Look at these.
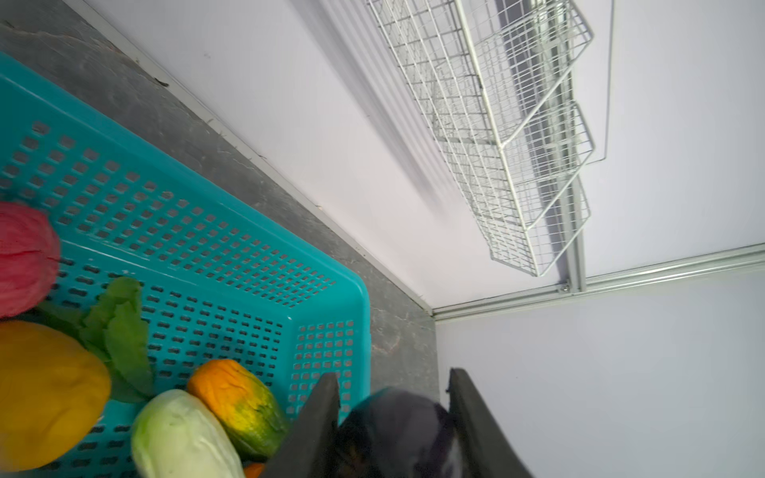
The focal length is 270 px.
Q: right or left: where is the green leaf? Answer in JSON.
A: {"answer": "left"}
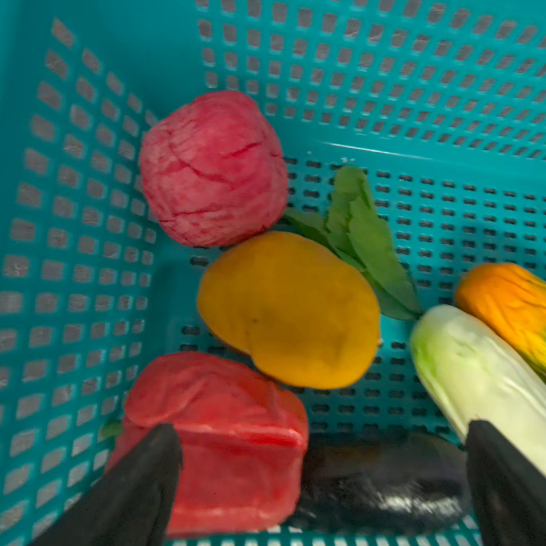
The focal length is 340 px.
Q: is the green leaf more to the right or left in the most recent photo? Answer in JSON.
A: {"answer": "right"}
